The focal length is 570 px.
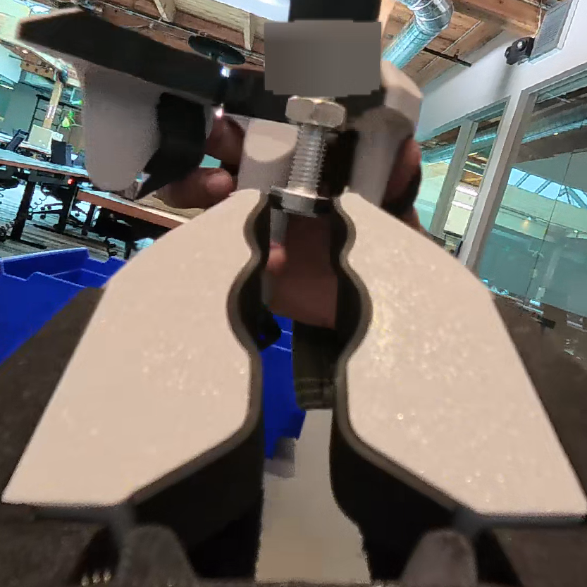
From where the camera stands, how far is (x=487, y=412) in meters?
0.076

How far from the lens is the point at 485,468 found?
69 millimetres

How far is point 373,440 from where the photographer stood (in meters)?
0.072

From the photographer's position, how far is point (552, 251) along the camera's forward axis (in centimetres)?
416.7

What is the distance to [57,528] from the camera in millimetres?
64

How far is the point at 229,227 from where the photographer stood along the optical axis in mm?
110

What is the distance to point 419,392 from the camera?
78 millimetres

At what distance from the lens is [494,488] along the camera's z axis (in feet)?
0.221

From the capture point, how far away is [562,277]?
4.020m

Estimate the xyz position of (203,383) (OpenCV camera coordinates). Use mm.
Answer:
(-12, 12, 79)
